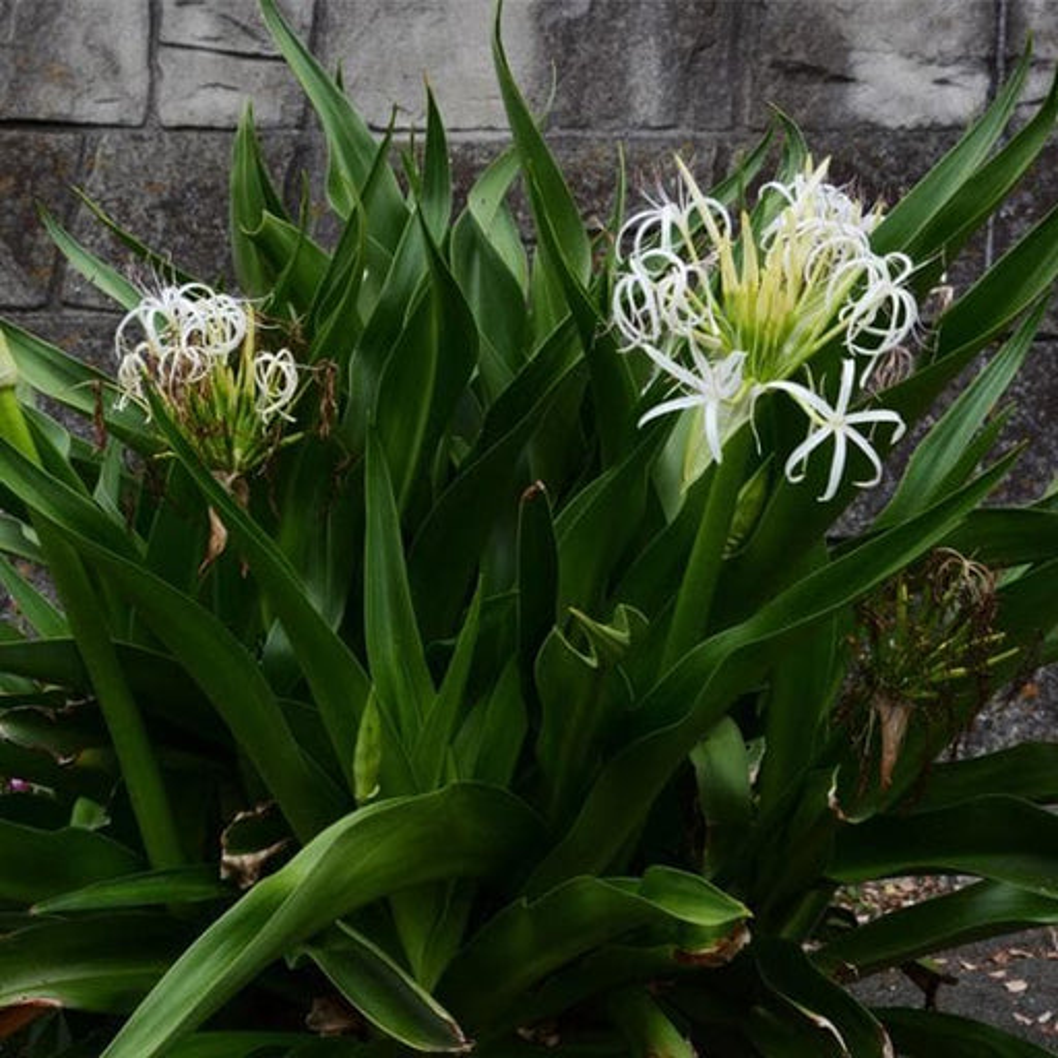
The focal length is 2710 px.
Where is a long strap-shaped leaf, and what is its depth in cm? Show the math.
Location: (728, 678)
Edge pixels: (530, 881), (1001, 463)
Size in the image = √((1001 − 530)² + (881 − 463)²) = 630 px
Physical size ≈ 58.4 cm
Depth = focal length × physical size / size in the image = 2710 × 58.4 / 630 = 251.2 cm
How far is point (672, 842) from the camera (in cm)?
287.5
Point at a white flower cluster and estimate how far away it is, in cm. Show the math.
Location: (763, 308)
Edge pixels: (623, 238), (899, 420)
Size in the image = √((899 − 623)² + (420 − 238)²) = 331 px
Physical size ≈ 29.9 cm
Depth = focal length × physical size / size in the image = 2710 × 29.9 / 331 = 244.8 cm
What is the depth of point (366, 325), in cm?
290.8
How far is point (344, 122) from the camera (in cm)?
331.3
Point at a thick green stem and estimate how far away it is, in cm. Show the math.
Location: (707, 552)
Edge pixels: (668, 668), (744, 426)
Size in the image = √((744 − 668)² + (668 − 426)²) = 254 px
Physical size ≈ 23.6 cm
Depth = focal length × physical size / size in the image = 2710 × 23.6 / 254 = 251.8 cm
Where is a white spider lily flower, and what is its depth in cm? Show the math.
Location: (207, 375)
Edge pixels: (141, 302), (275, 447)
Size in the image = √((275 − 141)² + (447 − 302)²) = 197 px
Physical size ≈ 19.2 cm
Depth = focal length × physical size / size in the image = 2710 × 19.2 / 197 = 264.1 cm
